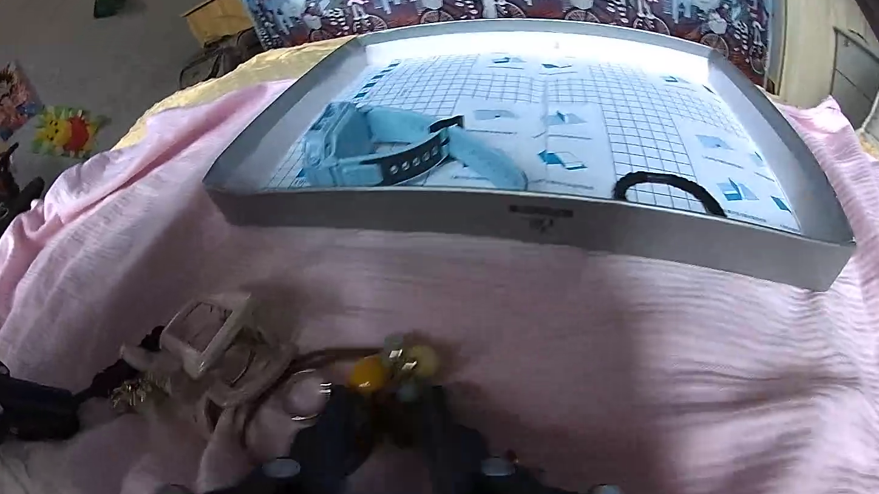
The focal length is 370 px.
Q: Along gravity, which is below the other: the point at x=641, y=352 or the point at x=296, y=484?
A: point at x=641, y=352
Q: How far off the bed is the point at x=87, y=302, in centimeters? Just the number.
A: 2.4
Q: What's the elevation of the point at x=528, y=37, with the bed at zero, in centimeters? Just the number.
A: 1.5
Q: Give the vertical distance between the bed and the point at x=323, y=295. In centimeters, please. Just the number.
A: 0.0
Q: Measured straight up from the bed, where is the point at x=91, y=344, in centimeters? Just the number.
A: 1.9
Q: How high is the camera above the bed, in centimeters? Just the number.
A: 11.2
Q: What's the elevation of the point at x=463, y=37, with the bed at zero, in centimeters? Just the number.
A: 1.7
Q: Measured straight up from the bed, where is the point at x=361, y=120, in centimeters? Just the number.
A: 2.9
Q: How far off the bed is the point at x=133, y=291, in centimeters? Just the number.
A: 1.6
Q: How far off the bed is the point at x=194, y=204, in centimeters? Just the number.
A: 1.8
